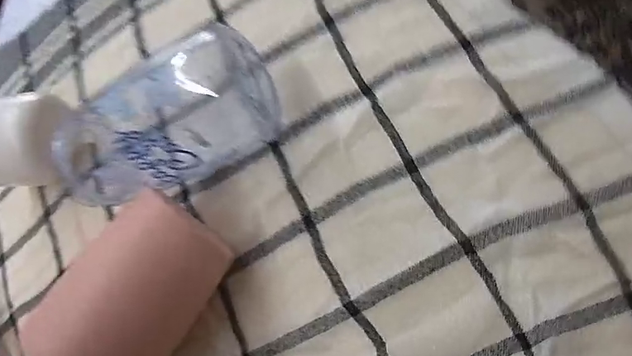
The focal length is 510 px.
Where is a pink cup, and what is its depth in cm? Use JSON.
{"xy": [127, 300], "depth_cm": 22.9}
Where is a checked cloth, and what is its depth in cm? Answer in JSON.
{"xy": [462, 209], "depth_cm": 23.0}
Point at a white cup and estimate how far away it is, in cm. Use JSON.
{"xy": [7, 135], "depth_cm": 29.7}
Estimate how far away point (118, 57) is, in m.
0.348
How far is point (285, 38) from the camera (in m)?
0.291
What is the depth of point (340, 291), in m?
0.247
